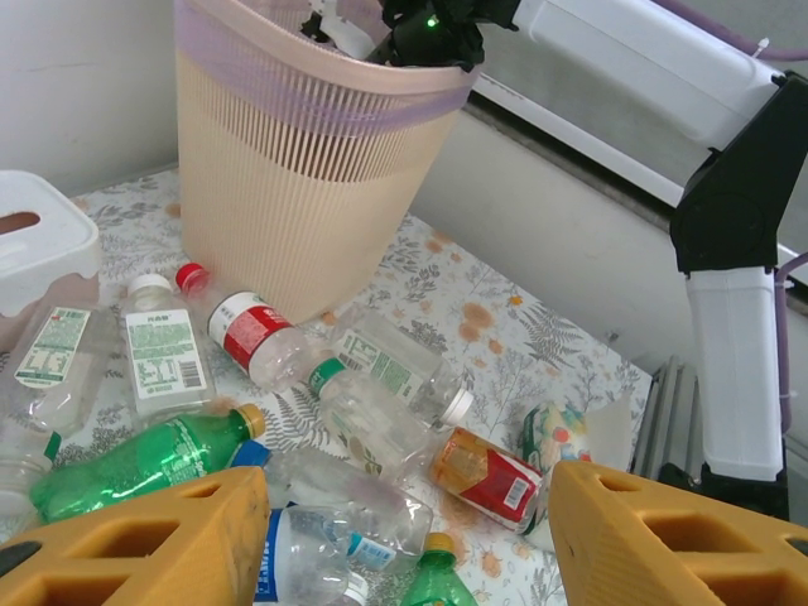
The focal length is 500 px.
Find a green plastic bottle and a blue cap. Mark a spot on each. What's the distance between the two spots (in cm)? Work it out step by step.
Green plastic bottle: pixel (190, 447), depth: about 36.1 cm
Blue cap: pixel (250, 453), depth: about 39.2 cm
Difference in the image plane: about 3.8 cm
Depth difference = 39.2 - 36.1 = 3.1 cm
Straight-line distance = sqrt(difference in the image plane^2 + depth difference^2) = sqrt(3.8^2 + 3.1^2) = 4.9 cm
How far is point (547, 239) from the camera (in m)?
0.859
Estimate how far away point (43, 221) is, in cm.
42.7
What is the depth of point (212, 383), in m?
0.428
